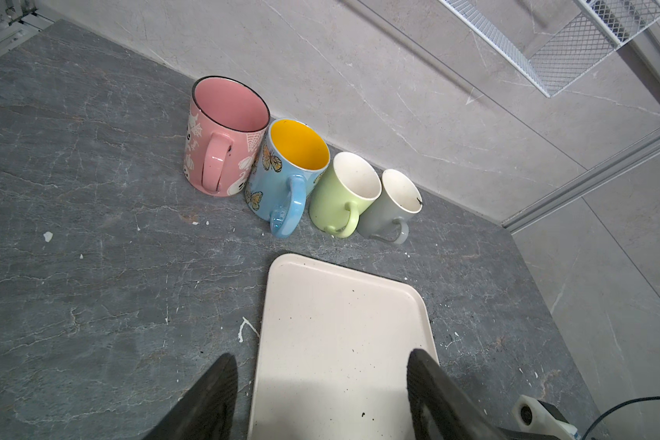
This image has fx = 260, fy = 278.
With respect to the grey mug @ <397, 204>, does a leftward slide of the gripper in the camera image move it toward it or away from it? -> away from it
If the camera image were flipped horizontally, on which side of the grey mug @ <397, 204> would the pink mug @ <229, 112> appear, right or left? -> right
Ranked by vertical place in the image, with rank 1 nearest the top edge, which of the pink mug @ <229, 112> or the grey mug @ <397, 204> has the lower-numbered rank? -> the pink mug
